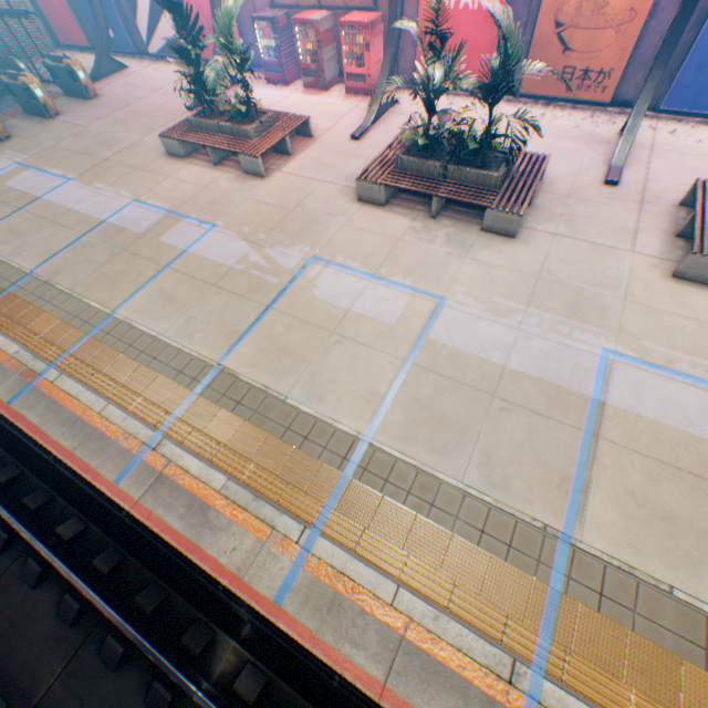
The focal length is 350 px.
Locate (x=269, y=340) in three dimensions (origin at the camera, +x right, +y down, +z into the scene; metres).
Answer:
(-1.59, -0.26, 6.66)

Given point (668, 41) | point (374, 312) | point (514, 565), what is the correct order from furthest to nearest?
point (668, 41) > point (374, 312) > point (514, 565)

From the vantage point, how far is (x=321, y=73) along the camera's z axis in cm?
1305

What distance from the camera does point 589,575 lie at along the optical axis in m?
4.22

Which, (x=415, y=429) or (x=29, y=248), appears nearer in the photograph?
(x=415, y=429)

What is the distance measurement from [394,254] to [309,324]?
8.43 ft

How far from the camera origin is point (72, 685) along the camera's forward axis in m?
4.97

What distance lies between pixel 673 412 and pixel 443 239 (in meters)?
5.15

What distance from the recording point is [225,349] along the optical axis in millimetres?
6625

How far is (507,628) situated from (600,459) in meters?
2.55

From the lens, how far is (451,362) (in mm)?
6062

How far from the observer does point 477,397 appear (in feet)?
18.5

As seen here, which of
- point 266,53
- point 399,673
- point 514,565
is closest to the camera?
point 399,673

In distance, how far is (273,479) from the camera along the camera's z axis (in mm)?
5168

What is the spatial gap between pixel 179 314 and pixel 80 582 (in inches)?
185

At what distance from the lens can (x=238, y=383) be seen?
6.20 m

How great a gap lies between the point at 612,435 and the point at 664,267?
163 inches

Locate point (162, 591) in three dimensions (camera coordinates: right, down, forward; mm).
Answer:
(-2986, 3692, 5508)

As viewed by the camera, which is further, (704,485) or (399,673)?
(704,485)

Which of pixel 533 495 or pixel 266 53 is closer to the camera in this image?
pixel 533 495

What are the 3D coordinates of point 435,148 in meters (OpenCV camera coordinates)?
(1.88, -4.74, 8.17)

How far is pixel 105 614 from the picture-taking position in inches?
214

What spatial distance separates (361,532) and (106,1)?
24715mm
